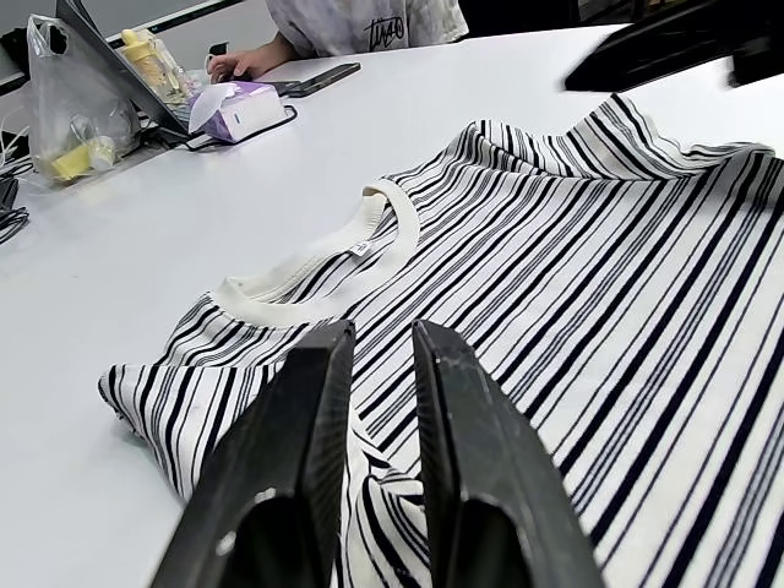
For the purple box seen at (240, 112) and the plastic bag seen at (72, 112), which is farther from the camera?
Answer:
I'd go with the plastic bag.
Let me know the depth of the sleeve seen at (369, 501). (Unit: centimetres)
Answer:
It's about 12.9 centimetres away.
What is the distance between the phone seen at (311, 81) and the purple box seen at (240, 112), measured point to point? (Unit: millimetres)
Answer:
247 millimetres or so.
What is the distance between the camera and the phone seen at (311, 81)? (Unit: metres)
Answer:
0.718 metres, roughly.
